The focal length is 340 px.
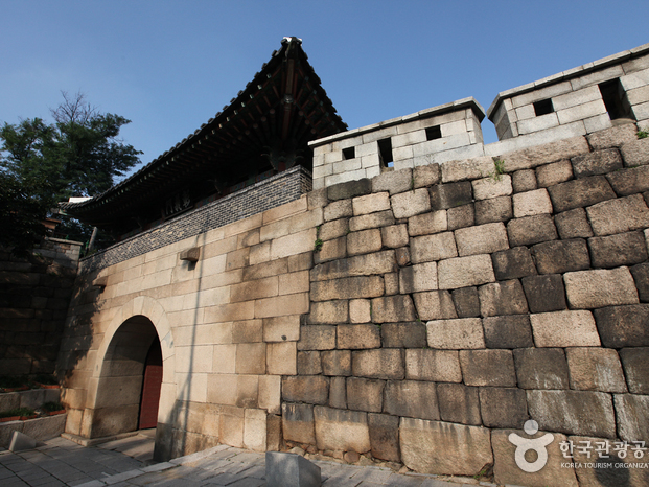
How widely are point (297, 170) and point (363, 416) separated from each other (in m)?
3.65

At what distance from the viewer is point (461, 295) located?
12.3 ft

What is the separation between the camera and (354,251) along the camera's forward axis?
4.54 metres

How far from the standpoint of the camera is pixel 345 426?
396cm

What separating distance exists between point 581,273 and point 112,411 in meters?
8.74

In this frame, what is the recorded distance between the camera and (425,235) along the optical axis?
4141 mm

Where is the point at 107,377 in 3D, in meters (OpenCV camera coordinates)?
(-4.70, 2.90, 7.23)

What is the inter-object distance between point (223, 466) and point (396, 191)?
13.3ft

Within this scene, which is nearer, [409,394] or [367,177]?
[409,394]

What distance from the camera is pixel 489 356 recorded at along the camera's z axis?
3429 millimetres

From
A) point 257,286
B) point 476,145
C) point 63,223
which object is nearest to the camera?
point 476,145

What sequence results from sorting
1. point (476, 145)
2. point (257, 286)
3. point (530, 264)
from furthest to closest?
point (257, 286), point (476, 145), point (530, 264)

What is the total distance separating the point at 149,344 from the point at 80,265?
382 centimetres

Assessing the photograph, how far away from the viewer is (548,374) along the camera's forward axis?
3170 millimetres

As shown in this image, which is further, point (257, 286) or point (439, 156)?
point (257, 286)

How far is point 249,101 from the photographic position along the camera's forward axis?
5.89 meters

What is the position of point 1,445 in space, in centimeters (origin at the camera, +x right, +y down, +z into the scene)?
(-645, 403, 663)

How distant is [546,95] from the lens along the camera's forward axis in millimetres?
4154

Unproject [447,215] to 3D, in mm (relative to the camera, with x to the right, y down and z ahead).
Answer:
(1462, -330, 4093)

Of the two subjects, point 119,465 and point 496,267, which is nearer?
point 496,267

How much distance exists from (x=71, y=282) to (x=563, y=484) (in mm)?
11491

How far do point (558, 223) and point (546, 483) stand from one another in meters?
2.39

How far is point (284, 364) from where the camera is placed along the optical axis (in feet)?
15.2
